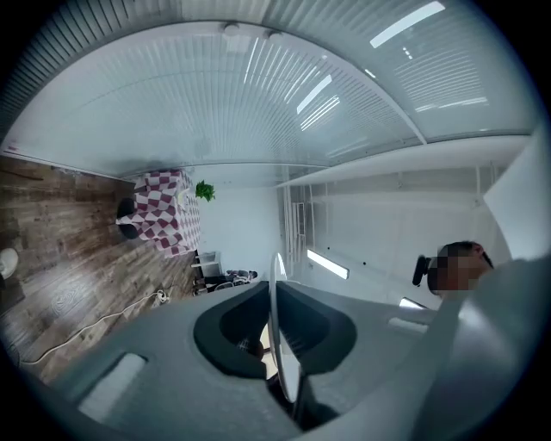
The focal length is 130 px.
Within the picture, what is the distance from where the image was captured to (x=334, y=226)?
3.002 m

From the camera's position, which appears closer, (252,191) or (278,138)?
(278,138)

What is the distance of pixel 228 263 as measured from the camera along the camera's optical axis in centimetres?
367.8

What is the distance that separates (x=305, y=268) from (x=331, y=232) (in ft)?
6.070

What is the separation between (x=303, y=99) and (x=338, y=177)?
2.301 metres

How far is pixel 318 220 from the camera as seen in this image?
3530mm

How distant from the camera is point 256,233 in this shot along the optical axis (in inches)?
153.20

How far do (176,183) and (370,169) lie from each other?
2252 millimetres

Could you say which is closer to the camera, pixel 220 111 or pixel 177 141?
pixel 220 111

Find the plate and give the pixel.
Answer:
(278, 335)

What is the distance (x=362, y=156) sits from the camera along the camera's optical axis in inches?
43.41

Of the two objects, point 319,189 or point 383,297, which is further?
point 319,189

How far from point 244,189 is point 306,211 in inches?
76.13

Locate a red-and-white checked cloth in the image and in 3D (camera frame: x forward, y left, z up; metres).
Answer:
(164,220), at (0.784, 0.800, -0.007)

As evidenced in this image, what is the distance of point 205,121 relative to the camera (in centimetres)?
47.4

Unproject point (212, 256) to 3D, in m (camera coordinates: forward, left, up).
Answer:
(3.463, 1.768, -1.074)

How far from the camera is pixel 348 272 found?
199.4 cm

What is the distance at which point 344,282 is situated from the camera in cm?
272.9

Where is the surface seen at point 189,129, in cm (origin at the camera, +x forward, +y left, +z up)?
(50.8, 42.1, 45.0)
